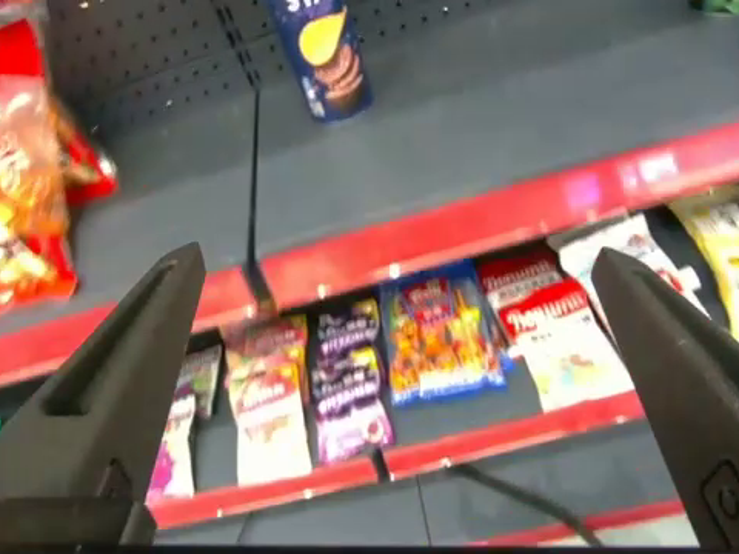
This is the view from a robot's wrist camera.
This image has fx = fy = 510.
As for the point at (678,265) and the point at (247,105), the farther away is the point at (678,265).
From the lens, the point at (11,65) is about 47.2 centimetres away.
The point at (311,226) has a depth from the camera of 39.4 centimetres.
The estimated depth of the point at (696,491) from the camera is 9.0 centimetres.
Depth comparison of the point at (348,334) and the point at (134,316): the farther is the point at (348,334).
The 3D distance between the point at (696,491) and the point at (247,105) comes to 57.2 centimetres.
